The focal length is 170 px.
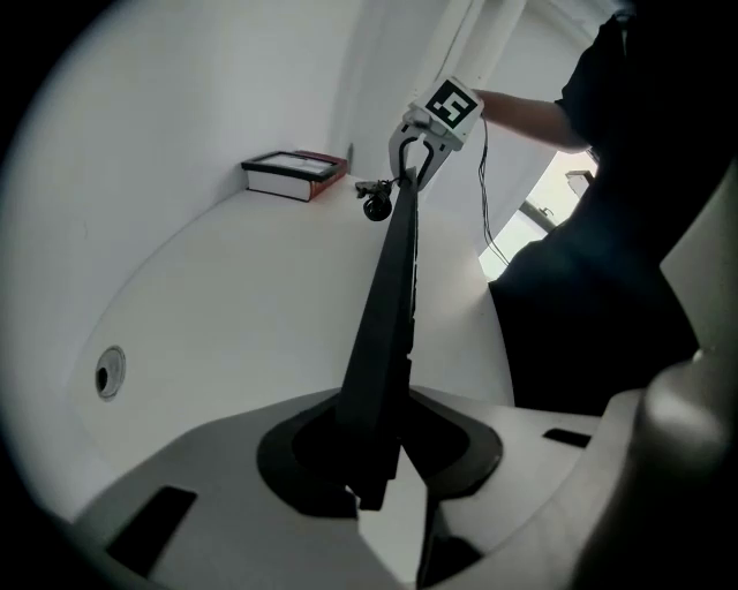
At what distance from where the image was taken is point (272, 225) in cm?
26.8

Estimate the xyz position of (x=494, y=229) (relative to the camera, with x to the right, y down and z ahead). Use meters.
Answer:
(0.832, -0.458, 0.982)

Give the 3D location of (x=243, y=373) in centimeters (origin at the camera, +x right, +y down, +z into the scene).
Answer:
(-12.2, 7.4, 13.9)

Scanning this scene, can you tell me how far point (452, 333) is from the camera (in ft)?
0.77

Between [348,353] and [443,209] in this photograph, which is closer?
[348,353]

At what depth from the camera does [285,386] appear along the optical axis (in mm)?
145

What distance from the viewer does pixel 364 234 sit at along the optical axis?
0.32 m

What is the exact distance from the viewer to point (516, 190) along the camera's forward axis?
752 millimetres

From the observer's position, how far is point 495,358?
0.23 meters

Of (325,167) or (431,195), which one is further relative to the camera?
(431,195)

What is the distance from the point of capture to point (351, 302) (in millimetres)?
220

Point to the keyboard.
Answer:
(389, 305)

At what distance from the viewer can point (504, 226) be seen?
94.9 centimetres

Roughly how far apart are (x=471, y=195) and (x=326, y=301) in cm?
103.7

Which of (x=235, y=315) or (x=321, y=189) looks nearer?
(x=235, y=315)

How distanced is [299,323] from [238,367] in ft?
0.26

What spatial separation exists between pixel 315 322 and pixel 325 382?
67 mm

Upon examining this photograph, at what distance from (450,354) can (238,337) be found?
0.25 metres
